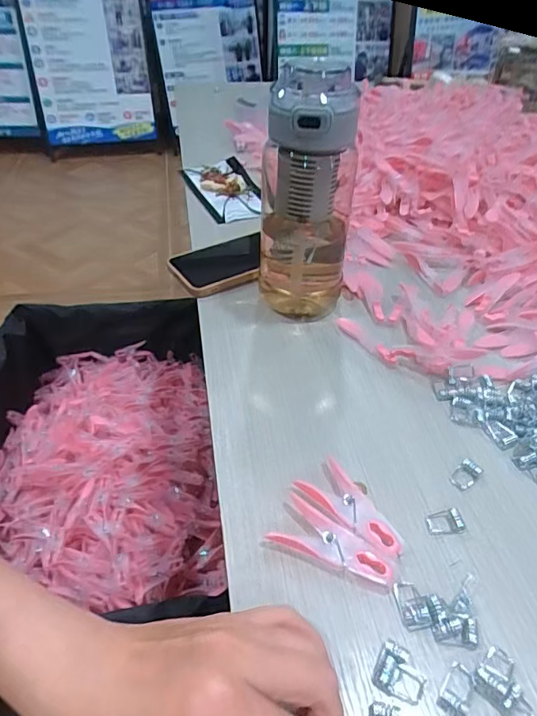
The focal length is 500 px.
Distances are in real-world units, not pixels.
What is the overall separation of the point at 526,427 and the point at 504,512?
7.4cm

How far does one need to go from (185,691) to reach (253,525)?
13.1 centimetres

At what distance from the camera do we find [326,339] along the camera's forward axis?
46.2 cm

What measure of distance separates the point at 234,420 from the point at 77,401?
0.659 m

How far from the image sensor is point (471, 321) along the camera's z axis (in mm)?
470

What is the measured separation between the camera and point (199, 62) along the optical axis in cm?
209.5

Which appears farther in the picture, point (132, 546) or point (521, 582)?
point (132, 546)

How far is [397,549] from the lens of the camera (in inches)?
11.94

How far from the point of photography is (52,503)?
0.753 m

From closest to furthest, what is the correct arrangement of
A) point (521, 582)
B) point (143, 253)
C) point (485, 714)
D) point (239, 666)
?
point (239, 666), point (485, 714), point (521, 582), point (143, 253)

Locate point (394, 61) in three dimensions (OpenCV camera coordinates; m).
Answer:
(0.601, -1.420, 2.370)

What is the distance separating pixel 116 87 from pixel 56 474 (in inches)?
88.47

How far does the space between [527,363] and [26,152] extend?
2.685 metres

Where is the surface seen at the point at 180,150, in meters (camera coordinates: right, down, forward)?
(-0.461, -1.094, 2.606)

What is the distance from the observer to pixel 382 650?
264 millimetres

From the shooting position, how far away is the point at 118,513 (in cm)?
74.2

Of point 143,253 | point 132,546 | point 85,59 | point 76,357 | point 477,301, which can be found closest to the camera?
point 477,301

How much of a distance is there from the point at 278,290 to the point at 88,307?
681 millimetres

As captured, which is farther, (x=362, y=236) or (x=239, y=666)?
(x=362, y=236)

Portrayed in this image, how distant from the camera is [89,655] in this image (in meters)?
0.228

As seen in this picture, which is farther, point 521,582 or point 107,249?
point 107,249

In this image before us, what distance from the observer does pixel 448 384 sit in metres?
0.413

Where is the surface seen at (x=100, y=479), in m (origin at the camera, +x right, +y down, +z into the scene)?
(-0.261, 0.188, 0.766)
